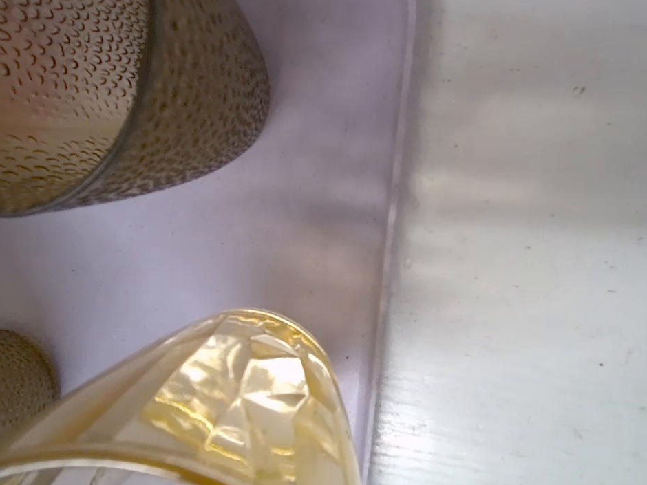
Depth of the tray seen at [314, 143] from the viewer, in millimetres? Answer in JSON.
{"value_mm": 183}
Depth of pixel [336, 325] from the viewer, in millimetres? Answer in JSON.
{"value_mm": 189}
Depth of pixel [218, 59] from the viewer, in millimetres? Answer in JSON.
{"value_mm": 120}
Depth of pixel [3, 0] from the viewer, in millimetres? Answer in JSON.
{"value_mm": 140}
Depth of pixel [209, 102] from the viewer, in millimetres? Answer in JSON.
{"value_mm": 121}
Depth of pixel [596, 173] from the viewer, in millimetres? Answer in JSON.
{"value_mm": 163}
